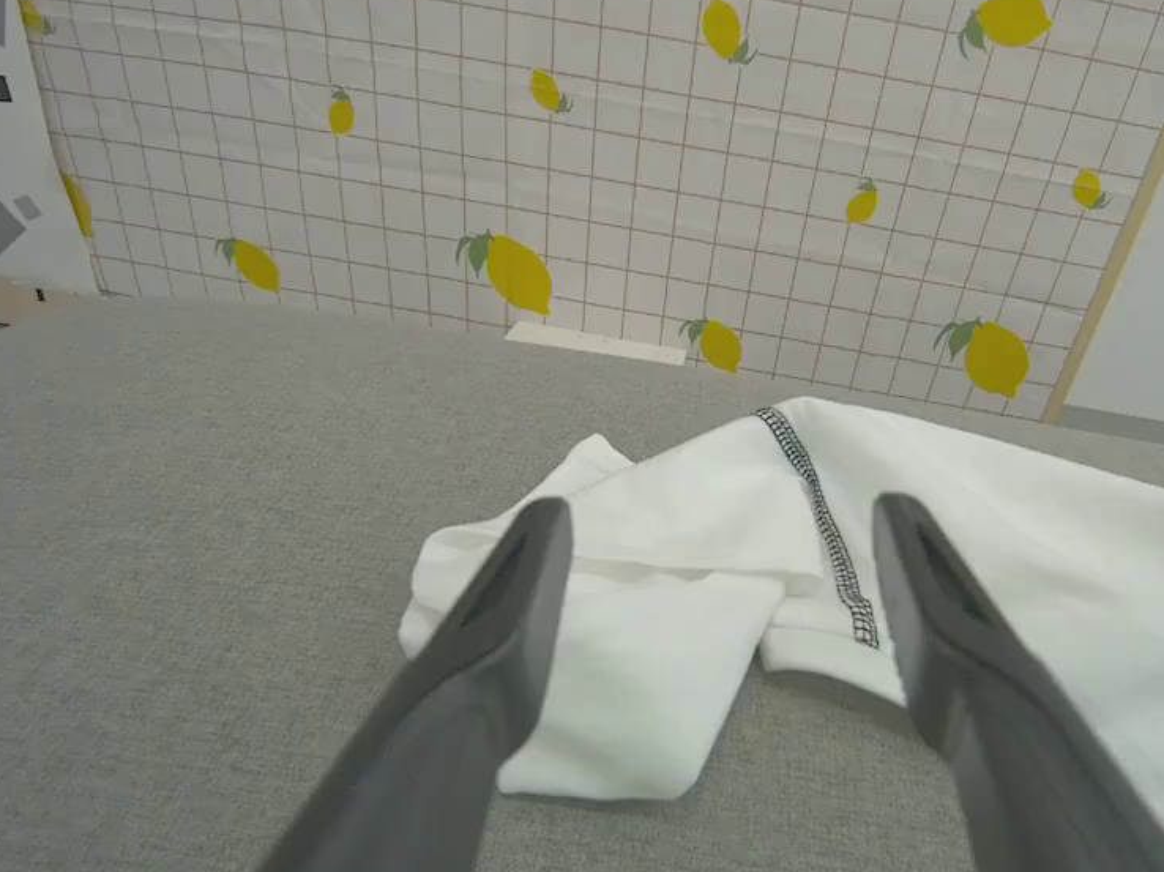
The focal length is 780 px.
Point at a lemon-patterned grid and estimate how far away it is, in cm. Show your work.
Pixel: (672, 164)
Edge pixels: (33, 44), (1132, 195)
Size in the image = sqrt((1132 - 33)^2 + (195 - 44)^2) = 1109 px
Actual size ≈ 125.1 cm
Depth = focal length * actual size / size in the image = 780 * 125.1 / 1109 = 88.0 cm
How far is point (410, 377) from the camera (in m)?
0.408
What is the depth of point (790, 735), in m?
0.240
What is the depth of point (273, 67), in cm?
86.2
